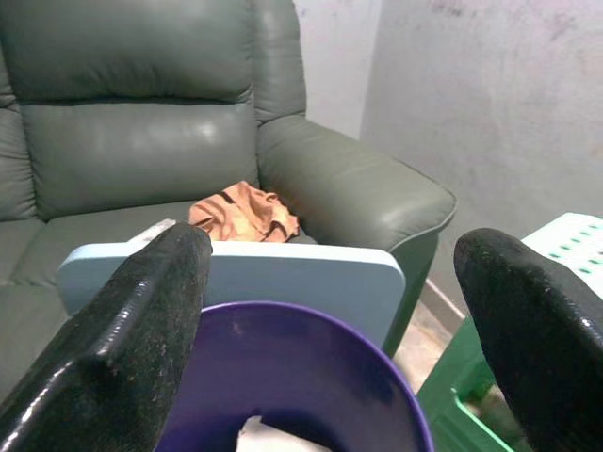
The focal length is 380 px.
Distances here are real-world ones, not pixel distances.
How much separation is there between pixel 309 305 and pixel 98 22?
2.600ft

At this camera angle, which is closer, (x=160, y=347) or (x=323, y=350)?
(x=160, y=347)

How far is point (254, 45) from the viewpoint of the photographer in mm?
1005

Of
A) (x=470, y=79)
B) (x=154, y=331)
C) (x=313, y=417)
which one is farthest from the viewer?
(x=470, y=79)

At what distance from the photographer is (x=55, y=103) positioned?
870 millimetres

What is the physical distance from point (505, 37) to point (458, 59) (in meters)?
0.145

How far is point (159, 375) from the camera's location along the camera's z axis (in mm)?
70

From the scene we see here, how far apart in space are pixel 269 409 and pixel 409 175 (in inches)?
21.26

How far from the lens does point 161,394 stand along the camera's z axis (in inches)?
2.79

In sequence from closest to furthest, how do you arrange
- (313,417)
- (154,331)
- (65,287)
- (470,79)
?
1. (154,331)
2. (65,287)
3. (313,417)
4. (470,79)

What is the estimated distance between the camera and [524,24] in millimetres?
871

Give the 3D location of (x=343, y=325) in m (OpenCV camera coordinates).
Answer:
(0.045, 0.110, 0.404)

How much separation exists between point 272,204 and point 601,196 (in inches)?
26.41

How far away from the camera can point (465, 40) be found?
3.344 ft

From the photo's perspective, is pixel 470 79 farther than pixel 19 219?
Yes

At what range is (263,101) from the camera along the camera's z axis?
103.7cm

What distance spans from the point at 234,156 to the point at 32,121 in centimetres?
45.3

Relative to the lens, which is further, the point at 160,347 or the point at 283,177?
the point at 283,177

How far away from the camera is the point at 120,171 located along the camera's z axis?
2.889 feet

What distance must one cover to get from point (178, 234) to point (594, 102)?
0.943m

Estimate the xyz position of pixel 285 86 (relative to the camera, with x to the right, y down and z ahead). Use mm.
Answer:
(-42, -374, 1059)

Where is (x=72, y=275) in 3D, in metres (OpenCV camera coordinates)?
(-0.237, 0.056, 0.396)

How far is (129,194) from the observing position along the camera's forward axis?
35.27 inches
